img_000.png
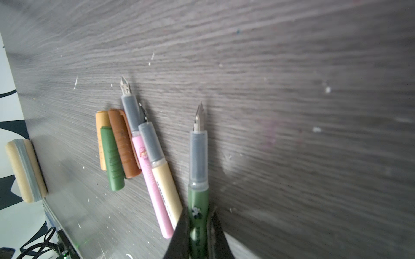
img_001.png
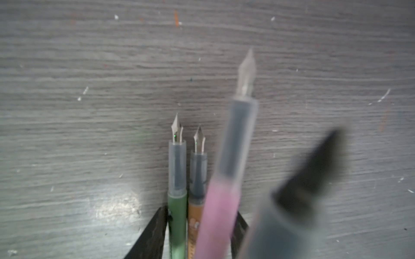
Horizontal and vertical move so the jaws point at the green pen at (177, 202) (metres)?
left by 0.012, then up by 0.012

